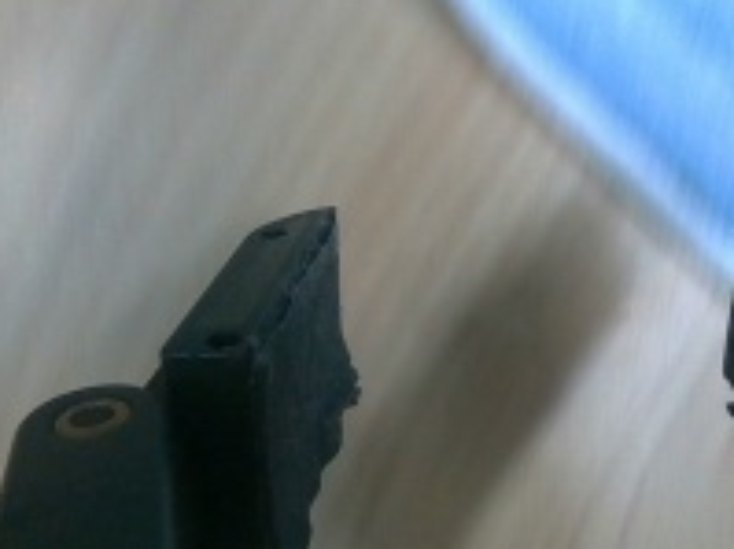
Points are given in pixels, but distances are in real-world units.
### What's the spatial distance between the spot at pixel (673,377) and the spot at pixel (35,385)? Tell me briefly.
Approximately 11.2 centimetres.

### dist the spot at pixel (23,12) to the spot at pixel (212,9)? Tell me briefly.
Roughly 3.2 centimetres.

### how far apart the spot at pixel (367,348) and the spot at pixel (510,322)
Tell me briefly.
About 2.6 centimetres.

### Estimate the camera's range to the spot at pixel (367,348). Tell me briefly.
About 14.2 centimetres.

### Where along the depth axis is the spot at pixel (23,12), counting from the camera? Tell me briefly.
I'd estimate 14.0 centimetres.

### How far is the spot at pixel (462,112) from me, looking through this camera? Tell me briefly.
The spot at pixel (462,112) sits about 13.6 centimetres away.

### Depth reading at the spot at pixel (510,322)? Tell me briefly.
Somewhere near 14.0 centimetres.

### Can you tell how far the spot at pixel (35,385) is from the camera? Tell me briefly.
It's 14.8 centimetres away.

